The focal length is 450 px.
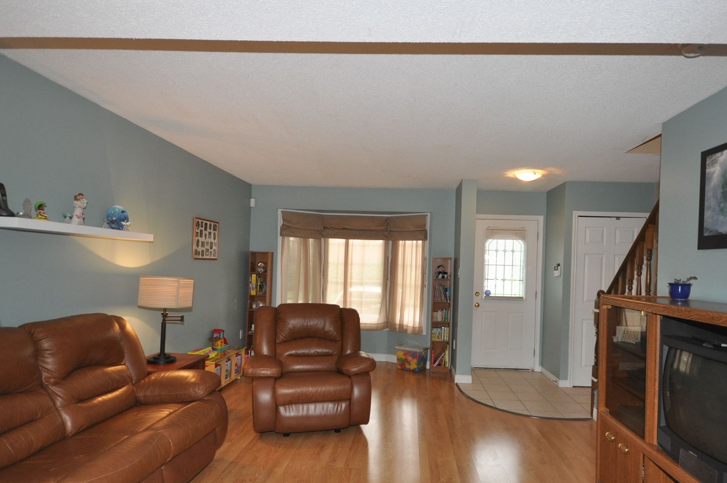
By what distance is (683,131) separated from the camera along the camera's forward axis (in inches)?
111

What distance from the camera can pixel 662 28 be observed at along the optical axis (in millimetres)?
1594

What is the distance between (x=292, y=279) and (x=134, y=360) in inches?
128

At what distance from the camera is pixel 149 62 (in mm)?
2560

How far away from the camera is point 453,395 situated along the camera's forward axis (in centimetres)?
473

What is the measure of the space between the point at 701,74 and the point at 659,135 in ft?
3.79

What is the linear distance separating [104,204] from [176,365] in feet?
4.29

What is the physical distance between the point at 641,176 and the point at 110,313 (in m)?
5.33

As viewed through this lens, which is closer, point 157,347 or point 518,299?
point 157,347

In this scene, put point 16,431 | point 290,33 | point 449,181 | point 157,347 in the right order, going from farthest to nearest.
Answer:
point 449,181 > point 157,347 > point 16,431 > point 290,33

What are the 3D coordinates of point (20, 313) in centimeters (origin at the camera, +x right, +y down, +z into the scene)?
(-200, 43, 276)

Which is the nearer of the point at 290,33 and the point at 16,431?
the point at 290,33

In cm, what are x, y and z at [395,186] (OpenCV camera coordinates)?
(43, -72, 597)

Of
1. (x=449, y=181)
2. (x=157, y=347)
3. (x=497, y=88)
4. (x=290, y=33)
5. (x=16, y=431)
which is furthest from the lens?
(x=449, y=181)

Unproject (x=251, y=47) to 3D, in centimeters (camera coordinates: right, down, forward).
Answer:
(-55, -95, 232)

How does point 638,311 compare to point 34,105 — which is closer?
point 638,311

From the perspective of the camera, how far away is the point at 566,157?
164 inches

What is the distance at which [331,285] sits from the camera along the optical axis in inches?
255

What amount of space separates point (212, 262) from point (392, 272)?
237 centimetres

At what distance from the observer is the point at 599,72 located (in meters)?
2.36

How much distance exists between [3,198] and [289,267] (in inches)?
152

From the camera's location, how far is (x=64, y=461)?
2.09 meters

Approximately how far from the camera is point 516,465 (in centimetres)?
305
